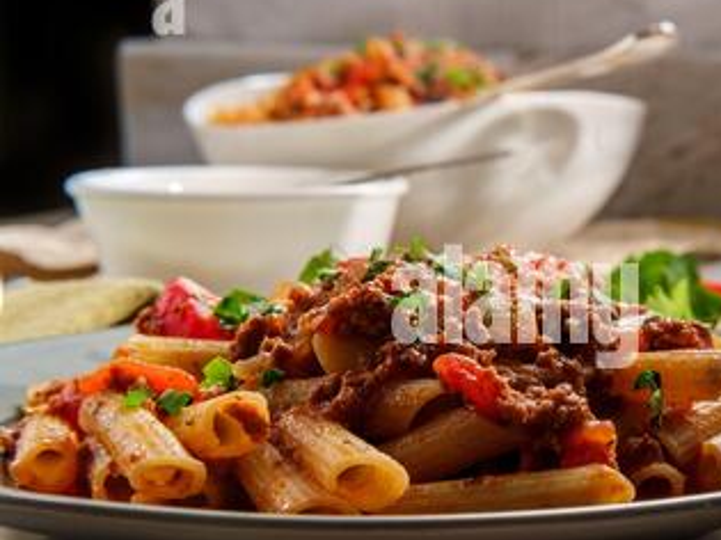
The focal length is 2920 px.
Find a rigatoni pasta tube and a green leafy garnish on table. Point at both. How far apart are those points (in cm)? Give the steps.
Rigatoni pasta tube: at (518, 493), depth ≈ 59.5 cm
Green leafy garnish on table: at (671, 287), depth ≈ 80.6 cm
Offset in the image plane ≈ 6.2 cm
Depth offset = 80.6 - 59.5 = 21.1 cm
Total distance = sqrt(offset in the image plane^2 + depth offset^2) = sqrt(6.2^2 + 21.1^2) = 22.0 cm
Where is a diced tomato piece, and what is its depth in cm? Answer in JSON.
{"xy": [136, 374], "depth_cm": 63.7}
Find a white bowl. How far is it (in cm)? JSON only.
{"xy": [426, 133], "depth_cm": 99.3}
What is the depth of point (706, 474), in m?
0.629
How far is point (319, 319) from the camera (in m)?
0.616
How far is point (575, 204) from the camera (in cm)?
102.9
